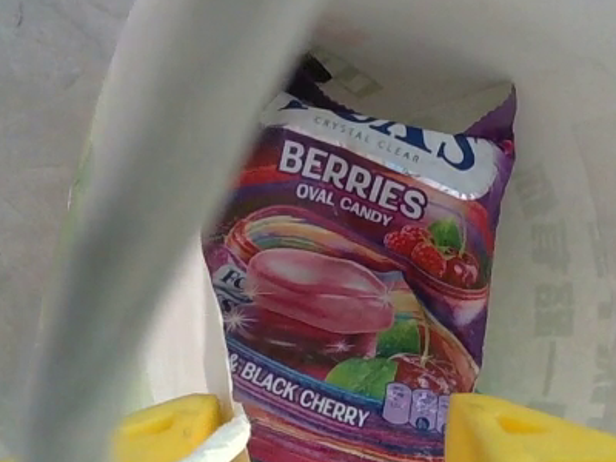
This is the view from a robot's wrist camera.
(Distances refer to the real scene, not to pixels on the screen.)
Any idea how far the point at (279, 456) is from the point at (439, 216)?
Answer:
9.1 centimetres.
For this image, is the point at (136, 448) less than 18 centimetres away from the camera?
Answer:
Yes.
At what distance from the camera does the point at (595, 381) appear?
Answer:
21.3 centimetres.
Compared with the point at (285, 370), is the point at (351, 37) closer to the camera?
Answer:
No.
